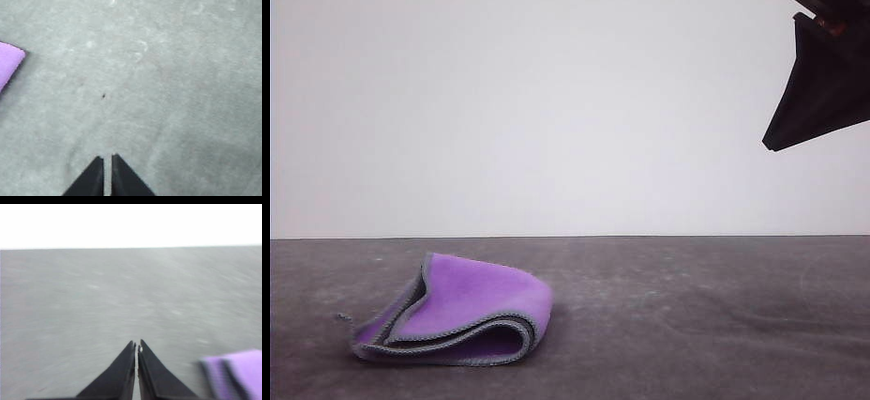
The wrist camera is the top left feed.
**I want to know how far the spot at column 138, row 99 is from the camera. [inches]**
10.9in

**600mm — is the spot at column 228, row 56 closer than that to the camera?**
yep

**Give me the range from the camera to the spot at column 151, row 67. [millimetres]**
288mm

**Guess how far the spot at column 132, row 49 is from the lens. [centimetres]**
29.8cm

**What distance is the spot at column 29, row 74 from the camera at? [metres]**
0.303m

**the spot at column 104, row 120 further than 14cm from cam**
yep

